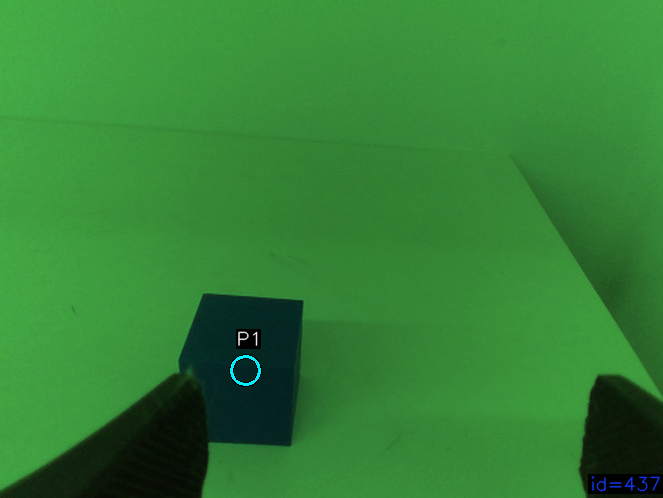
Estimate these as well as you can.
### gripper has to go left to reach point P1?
Yes.

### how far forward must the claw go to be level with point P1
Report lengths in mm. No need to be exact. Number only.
134

